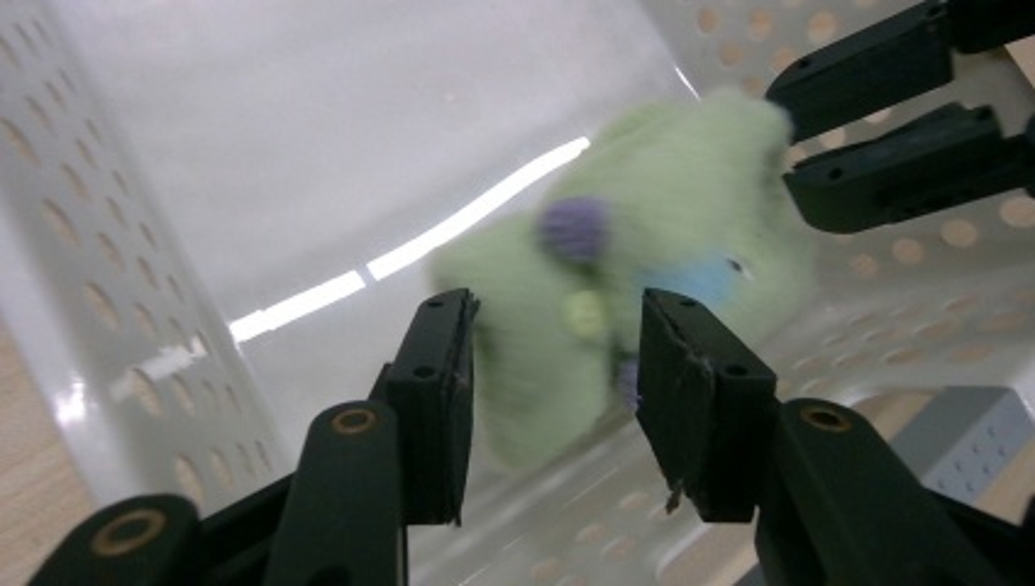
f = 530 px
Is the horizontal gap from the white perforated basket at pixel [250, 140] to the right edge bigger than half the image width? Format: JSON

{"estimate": "yes"}

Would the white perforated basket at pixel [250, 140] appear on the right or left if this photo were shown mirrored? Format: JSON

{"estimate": "right"}

